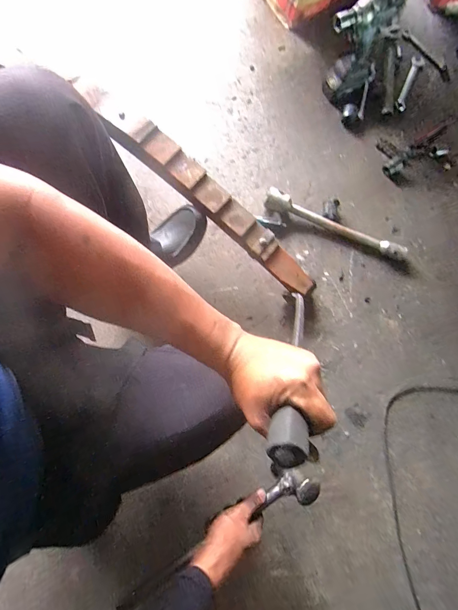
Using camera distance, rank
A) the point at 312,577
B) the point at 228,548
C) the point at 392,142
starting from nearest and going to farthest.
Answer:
the point at 228,548
the point at 312,577
the point at 392,142

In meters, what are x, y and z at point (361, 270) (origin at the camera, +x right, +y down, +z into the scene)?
(0.364, -0.095, 0.846)

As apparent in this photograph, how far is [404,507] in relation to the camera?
2.332 feet

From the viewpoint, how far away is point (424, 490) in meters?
0.715

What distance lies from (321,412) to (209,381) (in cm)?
21.2

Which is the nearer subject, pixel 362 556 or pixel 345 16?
pixel 362 556

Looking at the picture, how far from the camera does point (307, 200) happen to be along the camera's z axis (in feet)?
2.898

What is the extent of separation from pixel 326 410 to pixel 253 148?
864 millimetres

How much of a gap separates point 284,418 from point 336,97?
103.9cm

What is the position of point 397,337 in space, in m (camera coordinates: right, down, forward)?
(0.435, 0.085, 0.800)

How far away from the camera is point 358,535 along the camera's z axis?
69.0 cm

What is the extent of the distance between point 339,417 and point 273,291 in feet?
1.141

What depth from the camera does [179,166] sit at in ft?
2.267

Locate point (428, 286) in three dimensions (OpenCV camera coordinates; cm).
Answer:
(53.0, -5.0, 82.2)

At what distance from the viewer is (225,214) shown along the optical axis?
70.2cm

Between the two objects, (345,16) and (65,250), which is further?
(345,16)

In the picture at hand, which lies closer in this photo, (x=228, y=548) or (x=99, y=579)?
(x=228, y=548)

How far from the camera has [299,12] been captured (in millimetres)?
1012

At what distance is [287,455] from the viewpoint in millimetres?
254

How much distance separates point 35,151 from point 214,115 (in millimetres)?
770

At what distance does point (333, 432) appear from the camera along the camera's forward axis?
735 mm

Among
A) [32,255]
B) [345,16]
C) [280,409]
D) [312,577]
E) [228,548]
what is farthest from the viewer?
[345,16]

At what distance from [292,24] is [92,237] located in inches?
48.10
